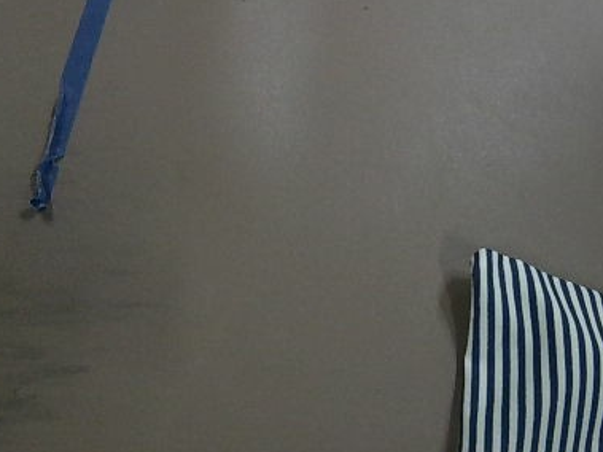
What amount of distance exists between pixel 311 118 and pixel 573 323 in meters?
0.147

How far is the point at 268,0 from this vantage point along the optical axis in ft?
1.147

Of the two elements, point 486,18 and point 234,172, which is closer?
point 234,172

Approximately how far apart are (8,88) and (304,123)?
0.402 ft

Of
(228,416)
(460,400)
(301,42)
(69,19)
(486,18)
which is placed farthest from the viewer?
(486,18)

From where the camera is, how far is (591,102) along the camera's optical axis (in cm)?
37.1

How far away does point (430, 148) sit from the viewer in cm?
34.0

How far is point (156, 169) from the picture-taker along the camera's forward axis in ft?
1.011

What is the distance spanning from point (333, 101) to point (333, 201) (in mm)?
50

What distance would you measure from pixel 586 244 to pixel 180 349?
190 millimetres

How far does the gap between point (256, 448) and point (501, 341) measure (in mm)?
110

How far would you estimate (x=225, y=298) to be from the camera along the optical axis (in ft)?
0.970

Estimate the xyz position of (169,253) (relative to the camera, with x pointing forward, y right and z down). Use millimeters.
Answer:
(297, -52, 11)

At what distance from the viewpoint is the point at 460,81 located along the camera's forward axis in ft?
1.172

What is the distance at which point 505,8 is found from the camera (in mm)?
381

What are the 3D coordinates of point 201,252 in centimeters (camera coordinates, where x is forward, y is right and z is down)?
(30.0, -4.0, 1.0)

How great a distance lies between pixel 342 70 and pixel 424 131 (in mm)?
48

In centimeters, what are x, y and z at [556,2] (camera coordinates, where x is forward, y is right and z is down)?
(39.1, 14.0, -12.3)

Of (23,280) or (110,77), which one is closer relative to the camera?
(23,280)

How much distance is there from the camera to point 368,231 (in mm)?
319

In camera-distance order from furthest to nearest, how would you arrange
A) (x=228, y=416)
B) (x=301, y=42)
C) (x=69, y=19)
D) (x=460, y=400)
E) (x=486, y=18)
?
(x=486, y=18)
(x=301, y=42)
(x=69, y=19)
(x=460, y=400)
(x=228, y=416)

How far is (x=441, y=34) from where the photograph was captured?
365 millimetres
